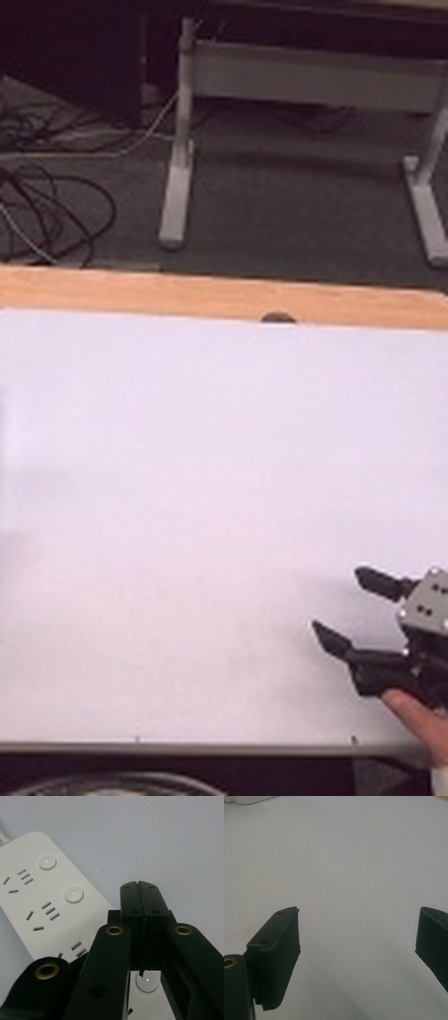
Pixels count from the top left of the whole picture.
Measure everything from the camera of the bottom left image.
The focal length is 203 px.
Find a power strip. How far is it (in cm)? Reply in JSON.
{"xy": [34, 891], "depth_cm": 16.3}
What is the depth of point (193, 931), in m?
0.078
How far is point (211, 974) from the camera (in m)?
0.057
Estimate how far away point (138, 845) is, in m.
0.228
